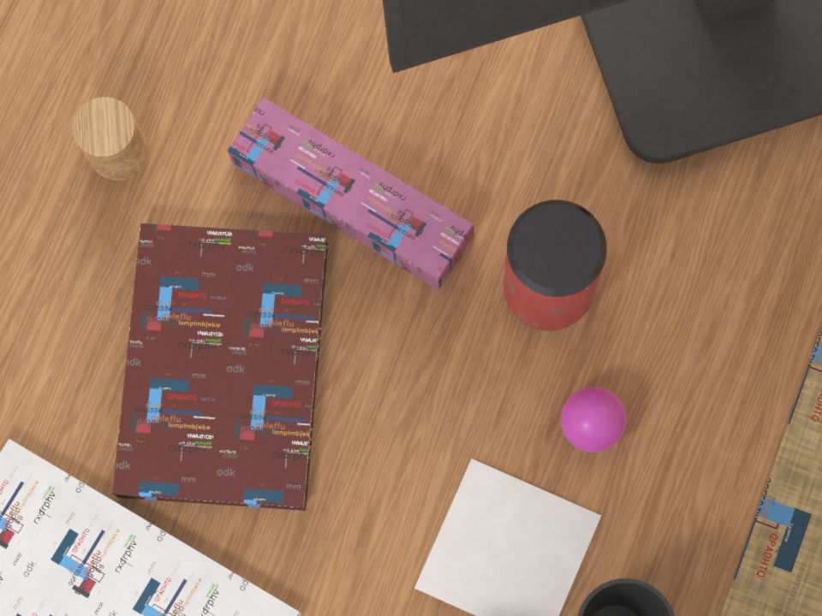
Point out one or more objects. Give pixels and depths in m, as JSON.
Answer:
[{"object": "tile", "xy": [507, 547], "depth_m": 1.300}, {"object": "box", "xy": [351, 193], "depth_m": 1.322}]

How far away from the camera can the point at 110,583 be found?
4.207 feet

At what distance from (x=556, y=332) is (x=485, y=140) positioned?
6.02 inches

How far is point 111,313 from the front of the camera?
1346mm

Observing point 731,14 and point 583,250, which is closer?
point 583,250

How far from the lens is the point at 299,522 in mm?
1311

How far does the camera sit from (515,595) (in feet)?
4.243

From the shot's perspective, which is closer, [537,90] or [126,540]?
[126,540]

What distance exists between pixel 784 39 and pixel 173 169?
0.460 metres

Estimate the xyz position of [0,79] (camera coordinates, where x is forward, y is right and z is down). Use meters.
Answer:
(1.386, -0.307, -0.170)

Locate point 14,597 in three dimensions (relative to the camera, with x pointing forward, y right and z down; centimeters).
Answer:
(128.2, -27.4, 20.0)

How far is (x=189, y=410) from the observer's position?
4.284 feet

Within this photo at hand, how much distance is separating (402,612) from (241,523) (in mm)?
129

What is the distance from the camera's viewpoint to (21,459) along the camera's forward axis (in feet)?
4.273

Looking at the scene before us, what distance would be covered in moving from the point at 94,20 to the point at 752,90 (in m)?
0.492

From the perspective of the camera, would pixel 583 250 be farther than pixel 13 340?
No

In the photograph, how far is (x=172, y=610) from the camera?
4.191 ft

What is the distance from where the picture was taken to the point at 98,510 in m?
1.293
